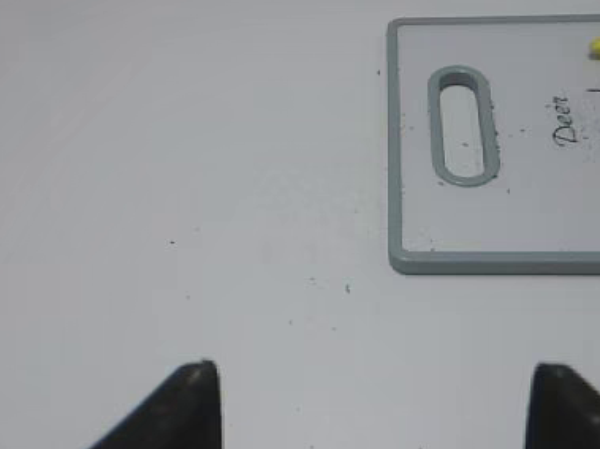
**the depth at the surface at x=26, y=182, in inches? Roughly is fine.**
20 inches

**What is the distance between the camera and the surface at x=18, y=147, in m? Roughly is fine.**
0.52 metres

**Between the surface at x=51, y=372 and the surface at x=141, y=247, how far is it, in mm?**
85 millimetres

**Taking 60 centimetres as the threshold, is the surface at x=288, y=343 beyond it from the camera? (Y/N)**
N

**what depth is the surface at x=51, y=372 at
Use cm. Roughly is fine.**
41 centimetres

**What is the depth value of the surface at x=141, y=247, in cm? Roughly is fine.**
45 centimetres

